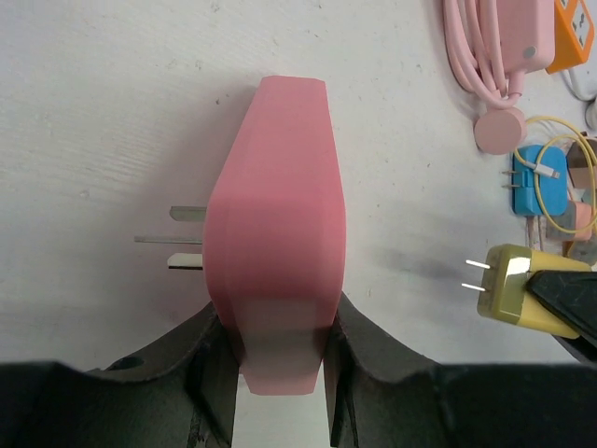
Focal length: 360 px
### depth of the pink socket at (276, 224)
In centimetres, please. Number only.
7.6

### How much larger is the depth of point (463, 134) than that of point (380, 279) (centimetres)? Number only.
5.1

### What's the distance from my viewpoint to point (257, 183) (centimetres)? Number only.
8.1

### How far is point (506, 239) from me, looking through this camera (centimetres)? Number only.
33.2

